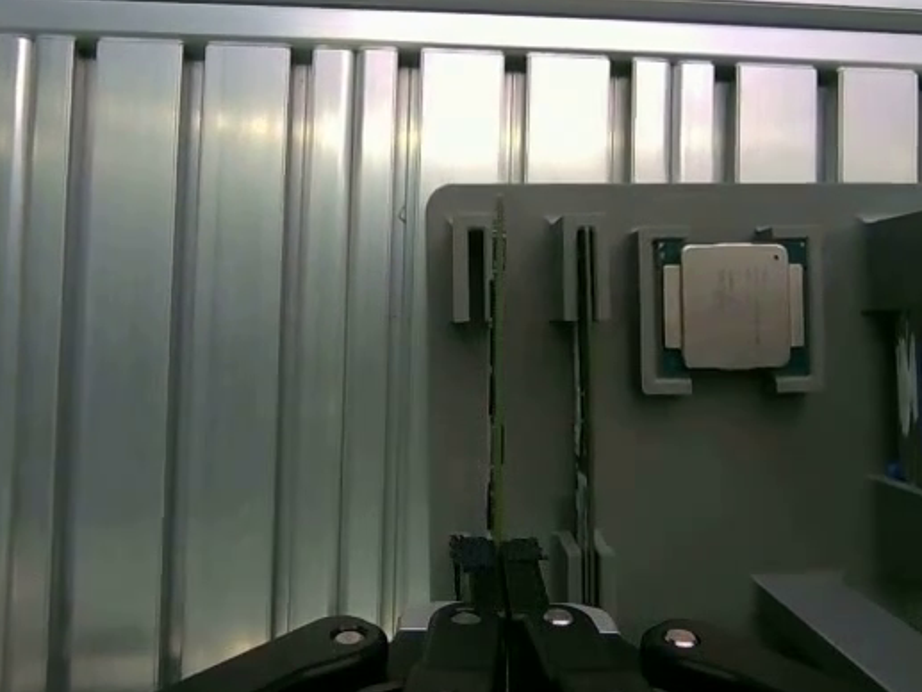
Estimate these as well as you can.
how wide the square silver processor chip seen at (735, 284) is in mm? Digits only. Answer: 37
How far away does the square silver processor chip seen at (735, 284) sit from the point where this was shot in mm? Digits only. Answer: 240
